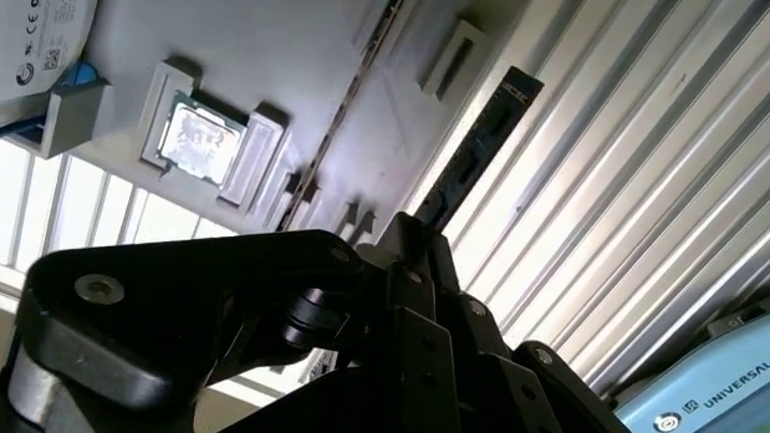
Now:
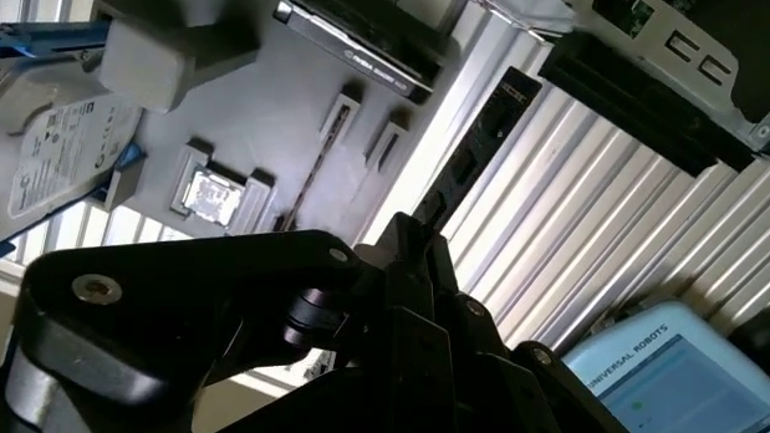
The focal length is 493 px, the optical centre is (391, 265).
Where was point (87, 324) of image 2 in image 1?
on the gripper
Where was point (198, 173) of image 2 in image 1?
[180, 106]
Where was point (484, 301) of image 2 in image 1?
[565, 292]
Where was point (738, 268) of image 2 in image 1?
out of view
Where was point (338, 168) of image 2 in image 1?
[380, 100]
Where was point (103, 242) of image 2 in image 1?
[55, 210]
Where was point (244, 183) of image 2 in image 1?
[245, 122]
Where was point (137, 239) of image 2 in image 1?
[99, 206]
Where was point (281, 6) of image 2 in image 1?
out of view
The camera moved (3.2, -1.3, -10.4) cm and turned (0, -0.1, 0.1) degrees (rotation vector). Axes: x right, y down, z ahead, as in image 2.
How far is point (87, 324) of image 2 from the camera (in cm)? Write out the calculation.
In image 1: it moves with the camera, so can't triangulate
Estimated depth: about 6.6 cm
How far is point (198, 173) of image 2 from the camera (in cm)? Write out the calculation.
In image 1: (180, 106)
Lens distortion: small
With the camera's turn undone = (180, 106) rotated by (0, 0.1, -0.1) degrees = (181, 106)
Shift in y = 106 - 173 = -67 px
Pixels from centre = 106 - 265 = -159 px
Depth = (focal length * move down - pixels from centre * move ahead) / shift = (493 * (-1.3) - (-159) * (-10.4)) / (-67) = (-640.9 - 1653.6) / (-67) = -2294.5 / (-67) = 34.2 cm
